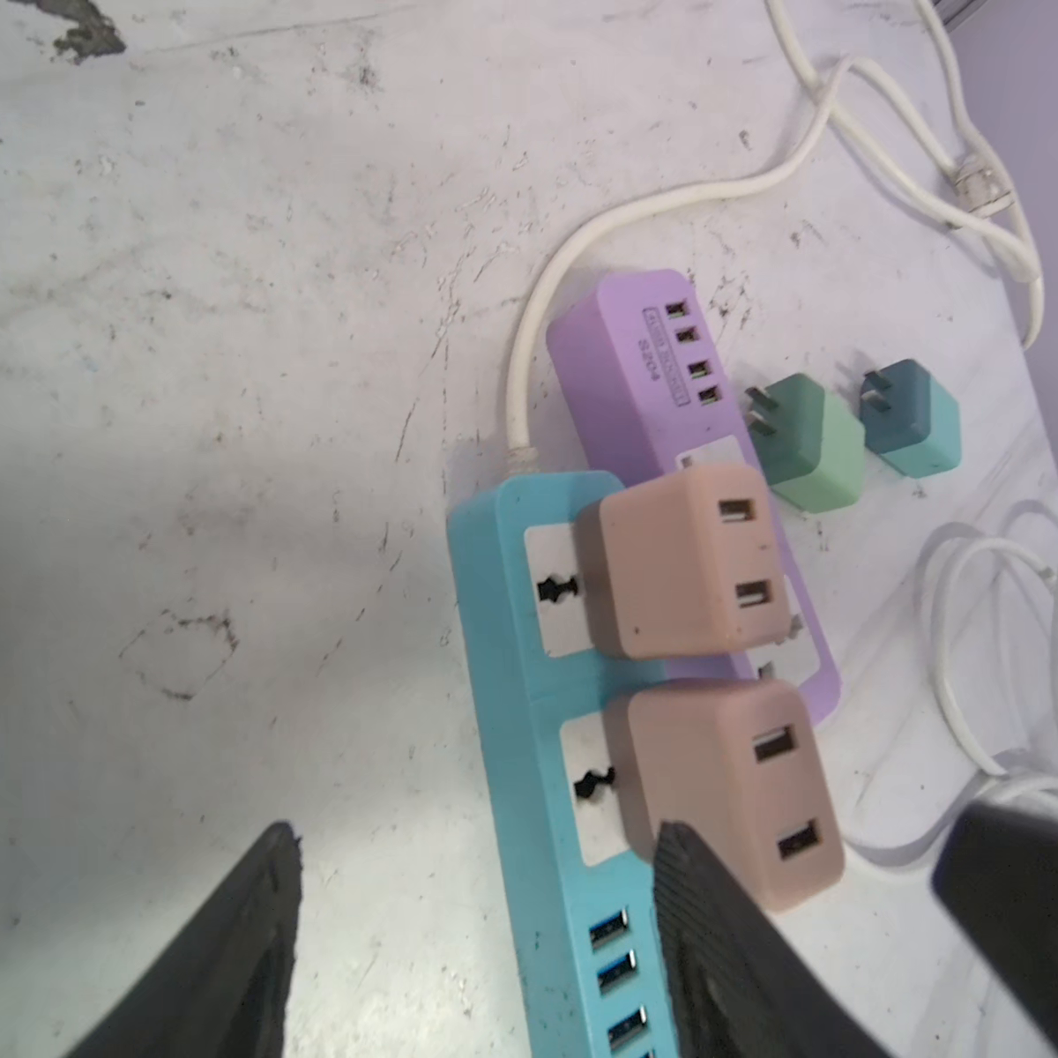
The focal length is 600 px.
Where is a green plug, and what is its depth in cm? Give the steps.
Location: (804, 428)
Edges: (790, 376), (832, 509)
Apparent span = sqrt((832 - 790)^2 + (509 - 376)^2) = 139 px
Actual span ≈ 5.7 cm
Distance from the camera = focal length * actual span / apparent span = 600 * 5.7 / 139 = 24.6 cm
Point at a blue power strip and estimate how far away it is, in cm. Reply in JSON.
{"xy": [586, 938], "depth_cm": 14.9}
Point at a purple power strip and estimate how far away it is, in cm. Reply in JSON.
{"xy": [651, 394], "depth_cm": 19.8}
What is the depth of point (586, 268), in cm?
24.2
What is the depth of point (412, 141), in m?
0.213
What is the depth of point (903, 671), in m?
0.285
